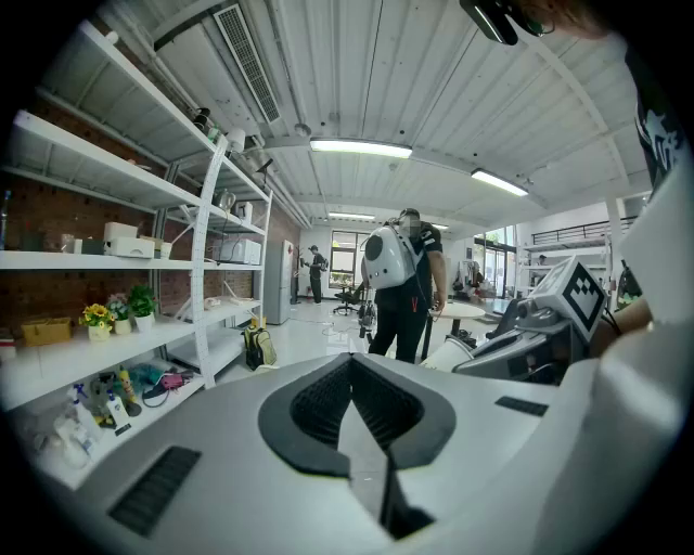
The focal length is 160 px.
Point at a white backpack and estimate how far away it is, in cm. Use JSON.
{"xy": [393, 254], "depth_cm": 96.1}
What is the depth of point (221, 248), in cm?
143.7
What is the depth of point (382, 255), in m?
0.982
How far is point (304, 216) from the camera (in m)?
4.130
